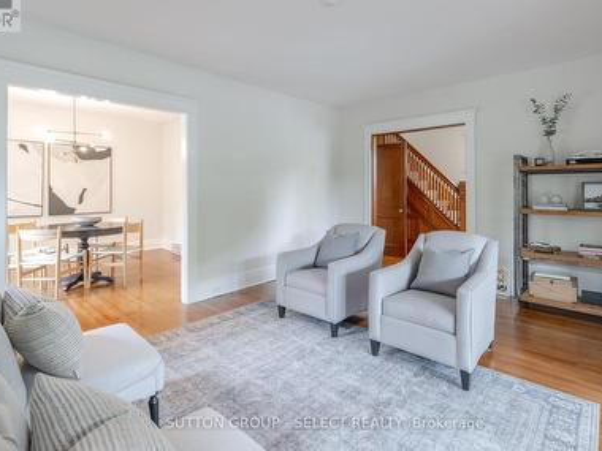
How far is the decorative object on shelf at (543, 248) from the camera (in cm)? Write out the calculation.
Edges: (526, 247), (561, 250)
Real span ≈ 35.5 cm
Apparent span = √((561 − 526)² + (250 − 247)²) = 35 px
Focal length ≈ 340 px
Distance from the camera = focal length × real span / apparent span = 340 × 35.5 / 35 = 344.9 cm
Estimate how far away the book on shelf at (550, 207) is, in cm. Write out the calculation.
Edges: (531, 207), (568, 207)
Real span ≈ 36.1 cm
Apparent span = 568 − 531 = 37 px
Distance from the camera = focal length × real span / apparent span = 340 × 36.1 / 37 = 331.7 cm
